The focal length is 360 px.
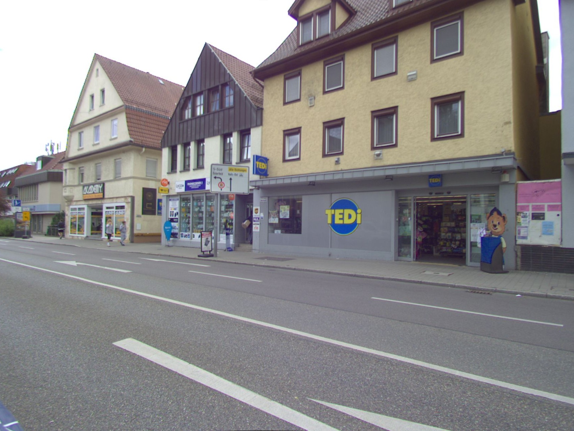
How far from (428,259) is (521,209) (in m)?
4.09

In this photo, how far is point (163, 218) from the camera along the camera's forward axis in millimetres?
22887

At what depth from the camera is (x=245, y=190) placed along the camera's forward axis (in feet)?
52.1

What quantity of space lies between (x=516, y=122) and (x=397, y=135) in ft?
11.9

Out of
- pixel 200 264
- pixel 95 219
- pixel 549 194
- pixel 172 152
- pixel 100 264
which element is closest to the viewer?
pixel 549 194

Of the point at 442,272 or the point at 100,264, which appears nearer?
the point at 442,272

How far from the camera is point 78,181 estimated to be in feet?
103

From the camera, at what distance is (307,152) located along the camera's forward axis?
52.9 ft

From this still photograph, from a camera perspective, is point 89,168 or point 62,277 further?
point 89,168

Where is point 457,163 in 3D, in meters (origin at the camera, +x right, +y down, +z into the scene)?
(5.30, -1.58, 11.48)

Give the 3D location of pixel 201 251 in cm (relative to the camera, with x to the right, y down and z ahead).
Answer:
(-465, 192, 1910)

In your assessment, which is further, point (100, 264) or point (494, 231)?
point (100, 264)

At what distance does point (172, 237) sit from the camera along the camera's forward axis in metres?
22.5

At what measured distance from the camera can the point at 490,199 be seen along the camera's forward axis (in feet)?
39.5

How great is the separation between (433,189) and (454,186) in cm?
85

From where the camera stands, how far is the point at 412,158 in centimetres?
1323

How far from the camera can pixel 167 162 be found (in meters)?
22.8

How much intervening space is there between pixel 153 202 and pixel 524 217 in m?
23.3

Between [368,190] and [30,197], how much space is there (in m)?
53.8

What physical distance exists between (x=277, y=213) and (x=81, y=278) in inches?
375

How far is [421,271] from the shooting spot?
446 inches

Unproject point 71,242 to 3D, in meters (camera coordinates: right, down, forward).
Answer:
(-18.55, 2.24, 29.70)

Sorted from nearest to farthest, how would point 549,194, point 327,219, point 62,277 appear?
1. point 62,277
2. point 549,194
3. point 327,219
